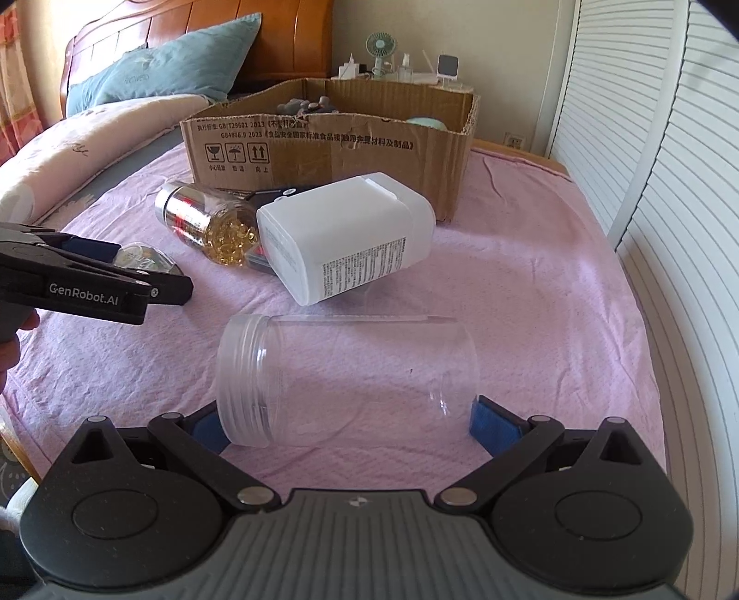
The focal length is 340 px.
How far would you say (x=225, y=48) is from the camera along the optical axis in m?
0.812

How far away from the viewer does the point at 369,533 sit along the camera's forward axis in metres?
0.048

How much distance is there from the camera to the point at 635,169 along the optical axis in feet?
1.395

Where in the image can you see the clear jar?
(346,378)

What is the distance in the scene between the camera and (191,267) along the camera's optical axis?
0.221m

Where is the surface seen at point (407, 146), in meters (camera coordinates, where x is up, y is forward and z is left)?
(0.119, 0.217, -0.034)

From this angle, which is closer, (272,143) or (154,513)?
(154,513)

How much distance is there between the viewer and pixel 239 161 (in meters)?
0.266

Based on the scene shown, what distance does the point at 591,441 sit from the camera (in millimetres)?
70

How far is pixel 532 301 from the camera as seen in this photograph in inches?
8.00

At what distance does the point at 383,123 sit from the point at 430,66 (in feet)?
3.751

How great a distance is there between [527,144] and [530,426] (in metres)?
1.402

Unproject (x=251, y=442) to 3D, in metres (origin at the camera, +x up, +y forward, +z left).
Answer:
(-0.048, 0.121, 0.041)

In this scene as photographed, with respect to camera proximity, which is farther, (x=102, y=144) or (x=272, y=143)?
(x=102, y=144)

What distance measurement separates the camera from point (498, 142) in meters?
1.154

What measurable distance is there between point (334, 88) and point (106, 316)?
0.435 m

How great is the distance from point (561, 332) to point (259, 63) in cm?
129.8

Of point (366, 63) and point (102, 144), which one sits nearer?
point (102, 144)
